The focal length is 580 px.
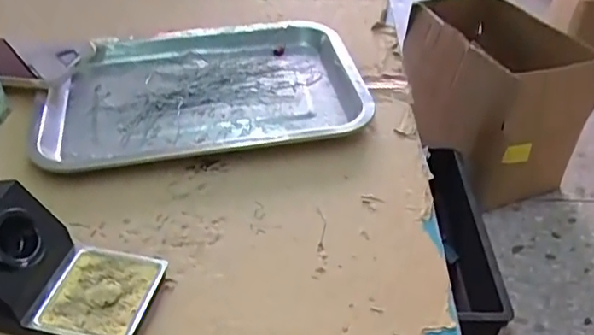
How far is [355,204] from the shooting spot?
1.549 feet

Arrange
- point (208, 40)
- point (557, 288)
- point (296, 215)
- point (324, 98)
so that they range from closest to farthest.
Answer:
1. point (296, 215)
2. point (324, 98)
3. point (208, 40)
4. point (557, 288)

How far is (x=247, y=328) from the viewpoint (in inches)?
15.35

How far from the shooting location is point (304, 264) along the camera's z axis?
16.74 inches

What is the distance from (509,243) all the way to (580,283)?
17.6 centimetres

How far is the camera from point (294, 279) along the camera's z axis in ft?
1.368

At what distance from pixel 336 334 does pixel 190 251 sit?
127 millimetres

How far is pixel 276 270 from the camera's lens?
0.424 metres

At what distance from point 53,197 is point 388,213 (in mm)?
270

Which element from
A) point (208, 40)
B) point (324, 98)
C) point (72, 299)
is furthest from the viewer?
point (208, 40)

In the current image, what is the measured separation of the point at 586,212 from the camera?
1.497m

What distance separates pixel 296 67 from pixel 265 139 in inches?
5.47

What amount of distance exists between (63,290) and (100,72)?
294 millimetres

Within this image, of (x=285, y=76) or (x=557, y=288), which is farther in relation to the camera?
(x=557, y=288)

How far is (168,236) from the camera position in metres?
0.449

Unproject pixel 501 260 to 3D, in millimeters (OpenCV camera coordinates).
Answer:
(492, 223, 1401)

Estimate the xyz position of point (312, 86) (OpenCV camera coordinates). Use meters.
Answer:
(0.016, -0.082, 0.594)

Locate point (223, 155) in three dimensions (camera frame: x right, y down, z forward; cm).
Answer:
(-6.4, -1.0, 50.3)

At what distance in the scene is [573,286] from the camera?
133.5 cm

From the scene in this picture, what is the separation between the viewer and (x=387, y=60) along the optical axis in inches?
24.76

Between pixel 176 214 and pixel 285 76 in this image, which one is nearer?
pixel 176 214

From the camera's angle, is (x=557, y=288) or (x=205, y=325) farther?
(x=557, y=288)

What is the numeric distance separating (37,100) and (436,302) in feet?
1.345
